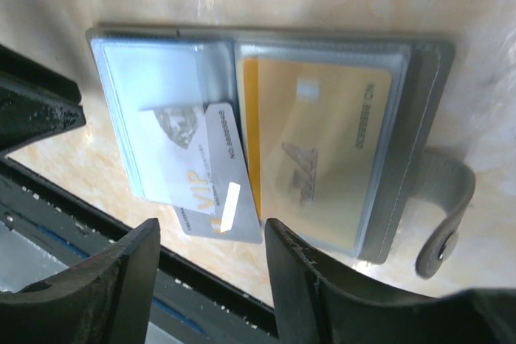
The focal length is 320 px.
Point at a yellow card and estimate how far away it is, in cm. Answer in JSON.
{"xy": [313, 107], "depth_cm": 12.3}
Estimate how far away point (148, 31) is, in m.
0.150
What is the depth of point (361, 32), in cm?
10.8
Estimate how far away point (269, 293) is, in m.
0.225
